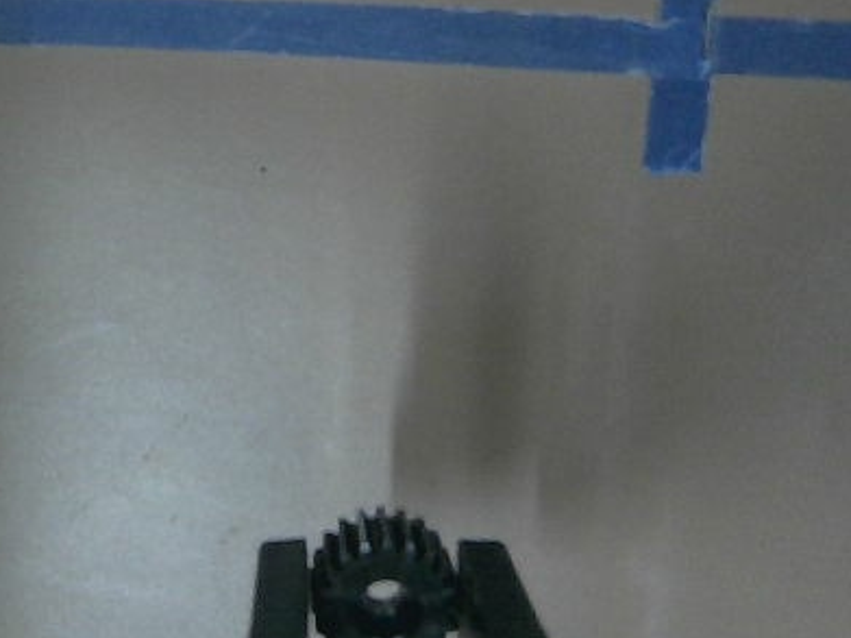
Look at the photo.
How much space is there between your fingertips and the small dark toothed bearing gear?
21 millimeters
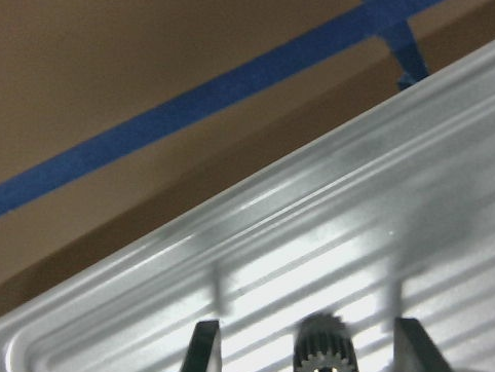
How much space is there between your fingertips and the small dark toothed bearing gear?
9 millimeters
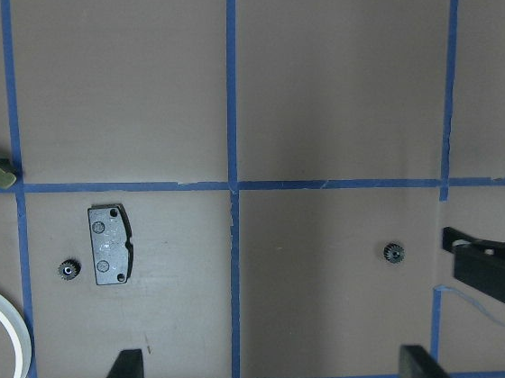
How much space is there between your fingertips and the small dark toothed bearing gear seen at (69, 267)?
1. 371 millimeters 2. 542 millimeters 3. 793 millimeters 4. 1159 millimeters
1
